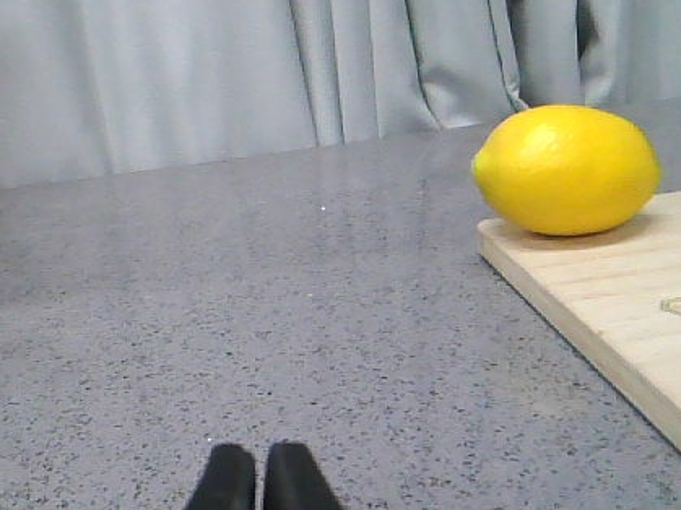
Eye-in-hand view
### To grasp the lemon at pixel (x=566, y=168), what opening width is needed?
8.7 cm

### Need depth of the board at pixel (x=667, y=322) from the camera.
31.1 cm

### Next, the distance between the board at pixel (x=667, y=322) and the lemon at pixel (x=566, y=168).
9.0 cm

